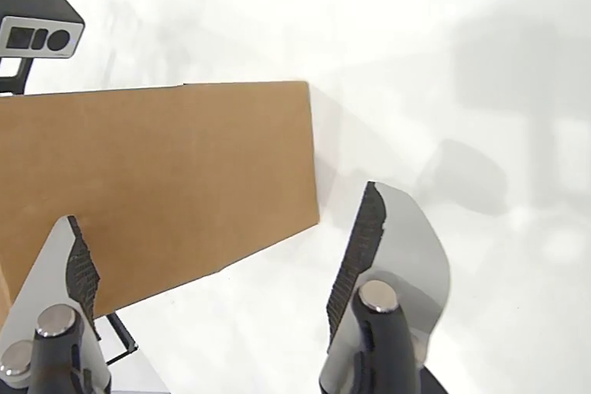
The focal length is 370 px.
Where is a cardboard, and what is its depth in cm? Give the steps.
Location: (176, 183)
Endpoints: (88, 92), (152, 294)
Size in the image = √((152 − 88)² + (294 − 92)²) = 212 px
Physical size ≈ 8.0 cm
Depth = focal length × physical size ÷ size in the image = 370 × 8.0 ÷ 212 = 14.0 cm
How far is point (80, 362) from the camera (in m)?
0.079
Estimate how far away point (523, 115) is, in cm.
13.8
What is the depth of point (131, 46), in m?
0.309
